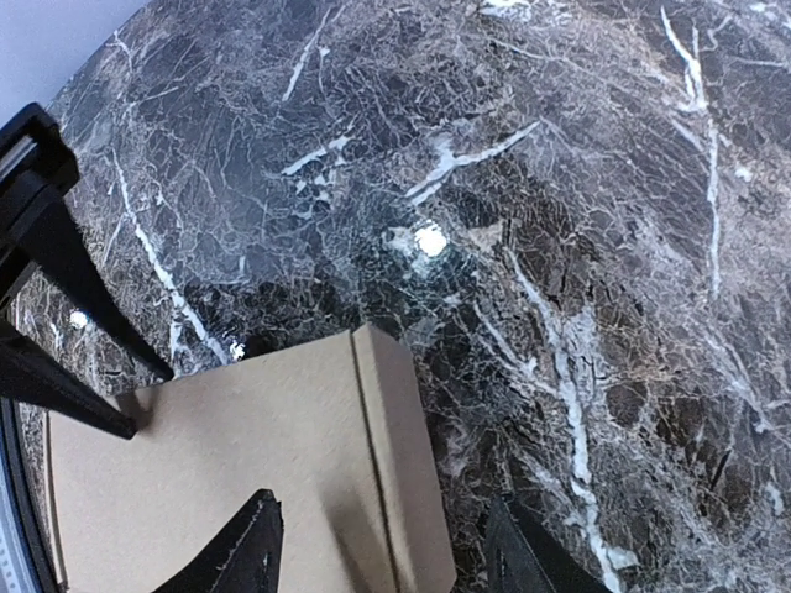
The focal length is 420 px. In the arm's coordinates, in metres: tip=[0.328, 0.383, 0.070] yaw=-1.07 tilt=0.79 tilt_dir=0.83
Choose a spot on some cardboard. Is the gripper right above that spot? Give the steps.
Cardboard: at (317, 423)
Where the gripper would land: (396, 505)
Offset right in the image ≈ -0.022 m
Offset up in the image ≈ 0.022 m
Image right, in the arm's axes = (cos(yaw), sin(yaw)) = (cos(-1.07), sin(-1.07)) = (0.480, -0.877)
Image up, in the arm's axes = (-sin(yaw), cos(yaw)) = (0.877, 0.480)
Move = offset right × image right + offset up × image up = -0.022 × (0.480, -0.877) + 0.022 × (0.877, 0.480) = (0.009, 0.030) m
Target = tip + move = (0.328, 0.383) + (0.009, 0.030) = (0.337, 0.413) m
Distance to move = √(0.009² + 0.030²) = 0.031 m
Lined up (within 0.02 m)? 0.031 ≥ 0.02, so no
